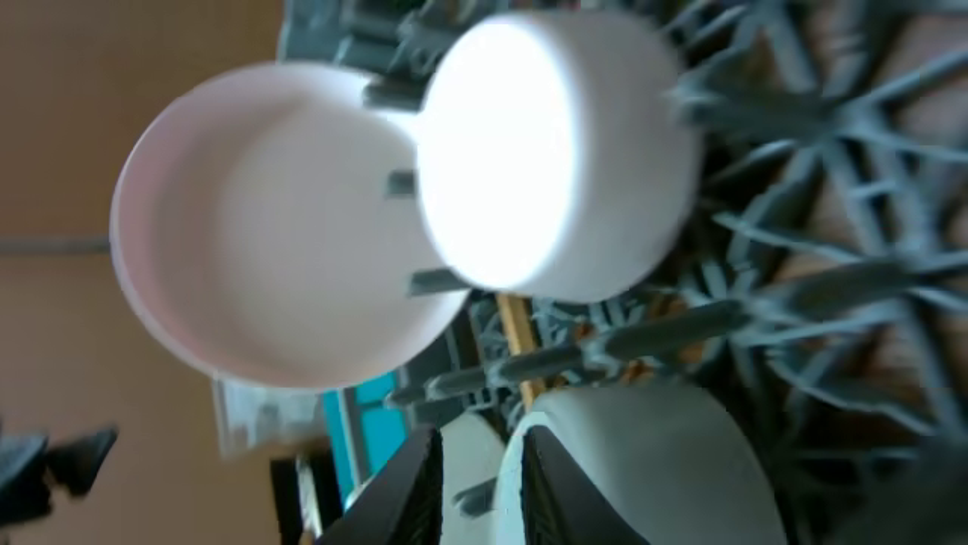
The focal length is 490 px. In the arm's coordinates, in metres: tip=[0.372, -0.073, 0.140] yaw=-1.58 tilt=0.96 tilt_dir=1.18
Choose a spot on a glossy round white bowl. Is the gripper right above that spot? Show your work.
Glossy round white bowl: pixel (266, 249)
Going straight down, the gripper lands at: (759, 349)
Error right in the picture ~ -0.202 m
Error up in the picture ~ 0.026 m
Picture right, in the arm's axes = (cos(yaw), sin(yaw)) = (cos(-1.58), sin(-1.58)) = (-0.009, -1.000)
Picture up, in the arm's axes = (-sin(yaw), cos(yaw)) = (1.000, -0.009)
Move = error right * picture right + error up * picture up = -0.202 * (-0.009, -1.000) + 0.026 * (1.000, -0.009) = (0.028, 0.202) m
New position = tip + move = (0.372, -0.073) + (0.028, 0.202) = (0.400, 0.129) m
Length of the move = sqrt(0.028**2 + 0.202**2) = 0.204 m
Lined up (within 0.02 m)? 0.204 >= 0.02, so no
